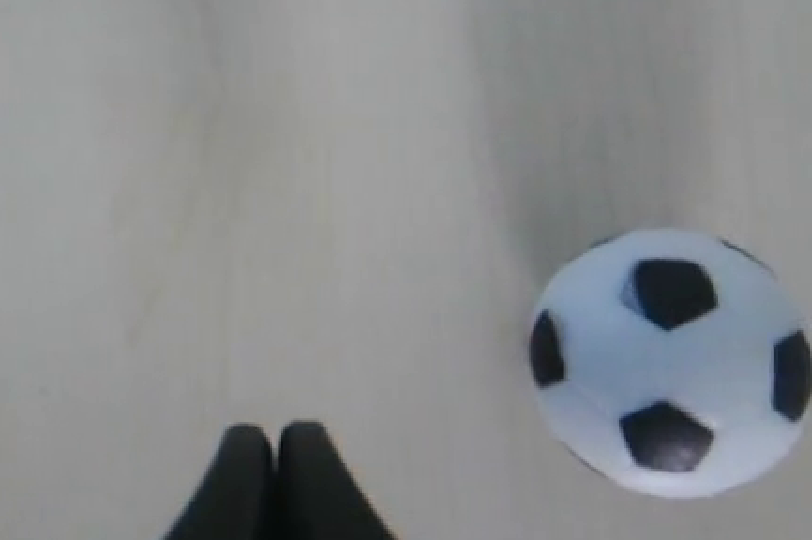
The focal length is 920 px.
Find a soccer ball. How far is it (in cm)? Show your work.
Location: (672, 364)
Edges: (627, 233), (715, 494)
Apparent size = √((715 - 627)² + (494 - 233)²) = 275 px
Real size ≈ 3.4 cm
Distance from the camera = focal length × real size / apparent size = 920 × 3.4 / 275 = 11.4 cm
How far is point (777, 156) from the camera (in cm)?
14.4
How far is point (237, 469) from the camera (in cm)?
10.1
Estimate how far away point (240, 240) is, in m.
0.14
